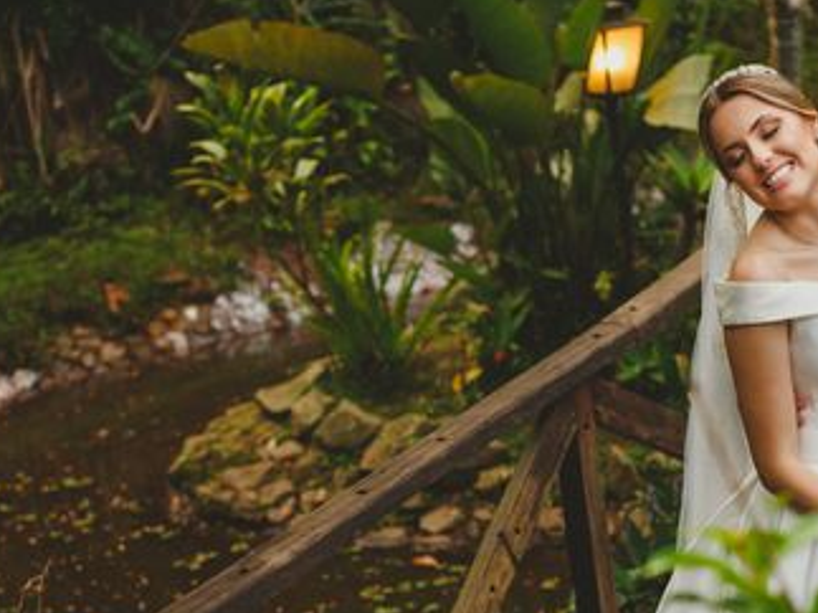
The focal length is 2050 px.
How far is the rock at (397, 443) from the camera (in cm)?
826.6
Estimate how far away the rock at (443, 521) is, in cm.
772.3
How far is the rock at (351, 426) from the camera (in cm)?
835.2
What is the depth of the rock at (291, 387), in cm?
868.8
